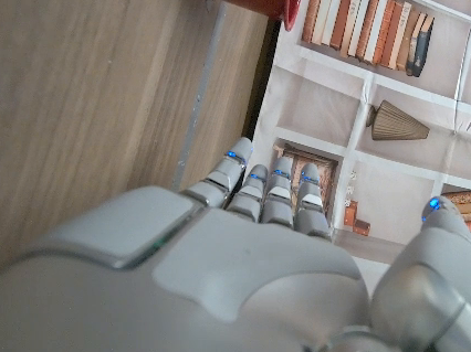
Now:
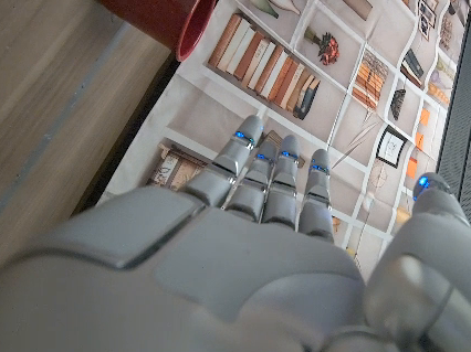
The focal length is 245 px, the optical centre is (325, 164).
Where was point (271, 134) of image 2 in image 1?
[383, 105]
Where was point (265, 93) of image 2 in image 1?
[369, 56]
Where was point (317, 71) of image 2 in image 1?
[429, 5]
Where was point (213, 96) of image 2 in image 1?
[315, 77]
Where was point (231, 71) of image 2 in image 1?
[327, 41]
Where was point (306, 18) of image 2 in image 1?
out of view
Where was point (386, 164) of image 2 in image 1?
out of view
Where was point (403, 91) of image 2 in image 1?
out of view
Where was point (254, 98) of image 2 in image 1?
[358, 67]
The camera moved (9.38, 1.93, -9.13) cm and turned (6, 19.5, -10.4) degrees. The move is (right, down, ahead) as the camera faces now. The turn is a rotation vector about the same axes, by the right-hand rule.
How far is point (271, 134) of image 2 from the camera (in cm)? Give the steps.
Same point in image 1: (383, 105)
Lens distortion: small
Without the rotation = (383, 105) rotated by (-6, -19.5, 10.4) degrees = (306, 136)
Disparity in x = 306 - 271 = 35 px
Pixels from centre = 306 - 325 = -19 px
Depth = (focal length * move right - pixels from centre * move ahead) / disparity = (245 * 9.38 - (-19) * (-9.13)) / 35 = (2298.1 - 173.47) / 35 = 2124.63 / 35 = 60.7 cm
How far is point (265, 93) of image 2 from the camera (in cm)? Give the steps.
Same point in image 1: (369, 56)
Lens distortion: small, but non-square pixels can throw off triangulation
Depth by eye ~ 60.5 cm
